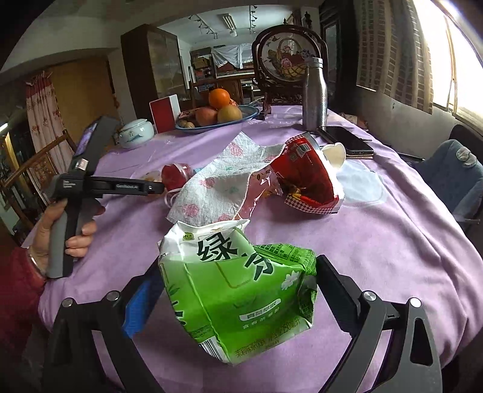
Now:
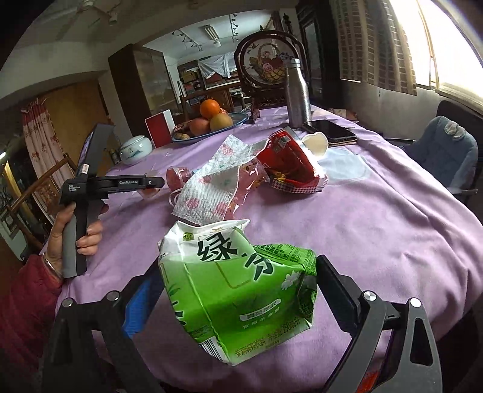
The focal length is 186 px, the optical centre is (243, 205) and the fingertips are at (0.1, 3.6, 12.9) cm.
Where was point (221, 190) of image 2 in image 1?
[226, 198]
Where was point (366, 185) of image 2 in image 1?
[383, 212]
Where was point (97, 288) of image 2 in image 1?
[80, 291]
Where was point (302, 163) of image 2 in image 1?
[321, 179]
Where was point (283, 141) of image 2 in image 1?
[302, 149]
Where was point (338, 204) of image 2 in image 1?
[353, 230]
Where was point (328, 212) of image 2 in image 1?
[342, 239]
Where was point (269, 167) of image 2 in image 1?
[282, 177]
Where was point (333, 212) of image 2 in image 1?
[348, 240]
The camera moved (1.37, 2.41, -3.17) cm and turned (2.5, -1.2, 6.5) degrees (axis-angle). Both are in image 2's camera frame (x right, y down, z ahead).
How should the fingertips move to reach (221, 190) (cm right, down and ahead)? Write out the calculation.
Same point in image 1: (226, 198)
Lens distortion: small
Corrected for the turn = (226, 198) rotated by (-2.5, 1.2, -6.5) degrees = (230, 208)
Disparity in y = 208 − 190 = 18 px
Pixels from centre = 208 − 205 = 3 px
Depth = (focal length × move down − pixels from centre × move ahead) / disparity = (186 × 2.41 − 3 × (-3.17)) / 18 = (448.26 − (-9.51)) / 18 = 457.77 / 18 = 25.4 cm
Right of the camera = (x − centre x) × depth / focal length = (221 − 243) × 25.4 / 186 = -3.0 cm
Down from the camera = (y − centre y) × depth / focal length = (190 − 205) × 25.4 / 186 = -2.0 cm
From the fingertips = (right, down, depth) − fingertips = (-3.0, -2.0, 25.4) − (0.1, 3.6, 12.9) = (-3.1, -5.6, 12.5) cm
Between the fingers? no
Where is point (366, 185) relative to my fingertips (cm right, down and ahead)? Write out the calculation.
Same point in image 1: (383, 212)
Lens distortion: too large to triangulate
Estimated depth ≈ 22.7 cm
Right of the camera ≈ 17.9 cm
Down from the camera ≈ -2.9 cm
From the fingertips = (right, down, depth) − fingertips = (17.9, -2.9, 22.7) − (0.1, 3.6, 12.9) = (17.8, -6.5, 9.8) cm
Between the fingers? no
